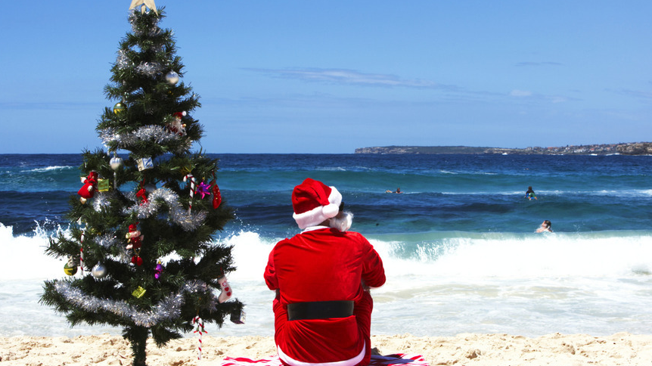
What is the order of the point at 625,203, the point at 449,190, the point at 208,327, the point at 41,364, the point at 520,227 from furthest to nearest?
the point at 449,190 > the point at 625,203 > the point at 520,227 > the point at 208,327 > the point at 41,364

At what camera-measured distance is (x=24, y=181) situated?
2958cm

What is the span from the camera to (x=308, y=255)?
11.6ft

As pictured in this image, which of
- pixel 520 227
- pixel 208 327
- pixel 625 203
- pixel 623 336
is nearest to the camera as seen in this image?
pixel 623 336

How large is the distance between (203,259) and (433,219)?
1571 centimetres

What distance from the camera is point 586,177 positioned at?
39252 mm

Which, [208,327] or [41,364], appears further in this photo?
[208,327]

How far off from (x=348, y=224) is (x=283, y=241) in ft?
1.50

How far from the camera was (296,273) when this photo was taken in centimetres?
356

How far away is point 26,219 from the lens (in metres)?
17.4

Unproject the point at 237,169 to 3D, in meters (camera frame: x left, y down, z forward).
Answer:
(6.27, -0.93, 38.50)

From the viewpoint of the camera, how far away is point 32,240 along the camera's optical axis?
11.4 meters

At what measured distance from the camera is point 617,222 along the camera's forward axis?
18507 mm

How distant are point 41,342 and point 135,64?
11.5 ft

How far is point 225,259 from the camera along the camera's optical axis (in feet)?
12.9

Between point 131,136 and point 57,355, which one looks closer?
point 131,136

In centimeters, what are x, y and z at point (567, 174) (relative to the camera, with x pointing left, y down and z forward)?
(-1937, -69, 4343)

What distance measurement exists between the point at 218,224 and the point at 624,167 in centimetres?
6096

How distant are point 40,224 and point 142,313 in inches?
572

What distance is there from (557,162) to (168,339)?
7211cm

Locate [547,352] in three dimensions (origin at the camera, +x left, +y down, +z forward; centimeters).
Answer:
(-215, 165, 526)

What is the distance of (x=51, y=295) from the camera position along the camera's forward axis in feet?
11.8
